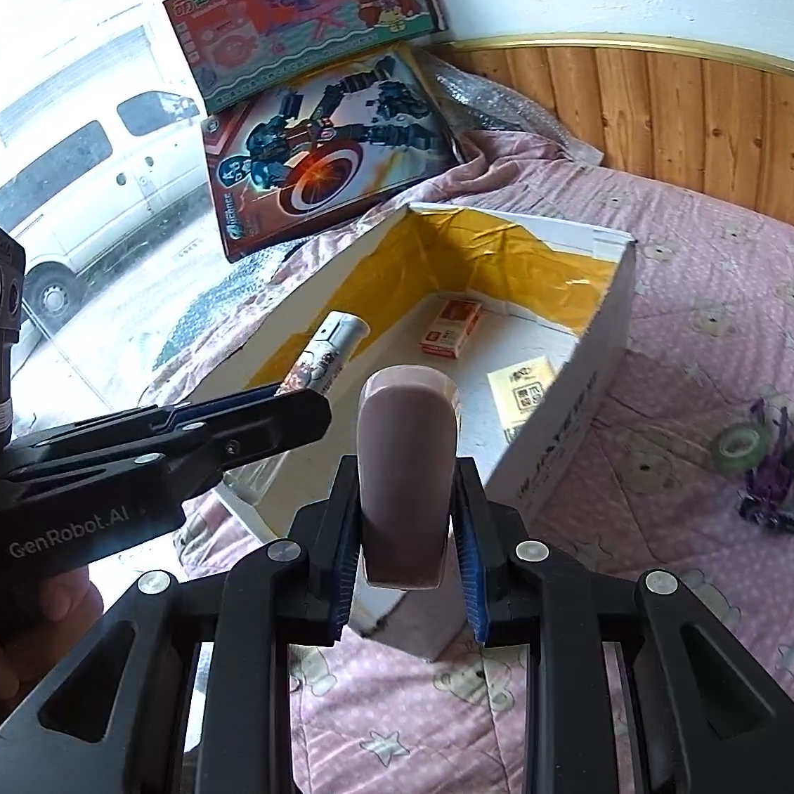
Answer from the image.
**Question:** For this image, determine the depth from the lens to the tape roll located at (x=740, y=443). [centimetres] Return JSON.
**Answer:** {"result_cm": 24.7}

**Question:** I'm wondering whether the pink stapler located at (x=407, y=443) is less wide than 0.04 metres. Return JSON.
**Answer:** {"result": true}

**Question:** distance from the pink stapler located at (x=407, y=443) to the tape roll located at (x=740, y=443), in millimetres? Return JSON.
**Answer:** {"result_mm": 295}

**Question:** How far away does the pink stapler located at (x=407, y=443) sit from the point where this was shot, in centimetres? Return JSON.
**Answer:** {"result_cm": 9.1}

